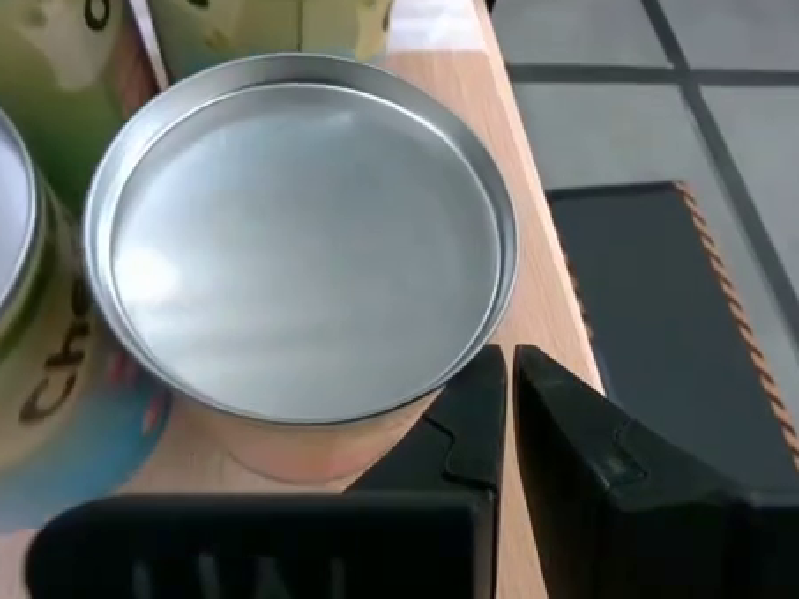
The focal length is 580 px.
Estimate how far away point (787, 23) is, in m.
2.044
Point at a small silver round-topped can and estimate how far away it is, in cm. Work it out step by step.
Pixel: (300, 240)
Edge pixels: (164, 380), (438, 106)
Size in the image = √((438 - 164)² + (380 - 106)²) = 387 px
Physical size ≈ 7.3 cm
Distance = focal length × physical size / size in the image = 580 × 7.3 / 387 = 10.9 cm
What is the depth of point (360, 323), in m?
0.100
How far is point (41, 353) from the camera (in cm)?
9.1
